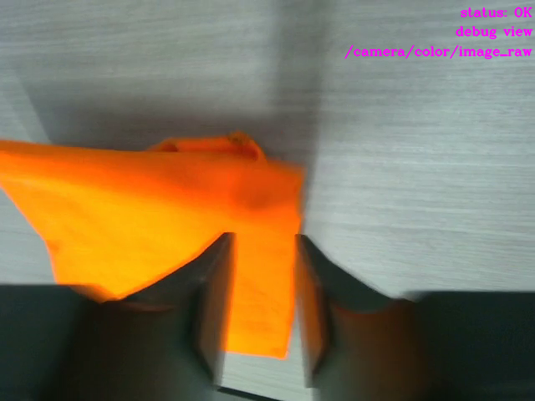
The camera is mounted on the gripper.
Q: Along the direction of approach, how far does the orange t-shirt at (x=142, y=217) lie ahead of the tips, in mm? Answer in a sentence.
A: Depth-wise, along the approach, the orange t-shirt at (x=142, y=217) lies in front of the fingers by 43 millimetres.
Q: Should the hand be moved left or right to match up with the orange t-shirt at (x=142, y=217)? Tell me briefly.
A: The orange t-shirt at (x=142, y=217) lies to the gripper's left.
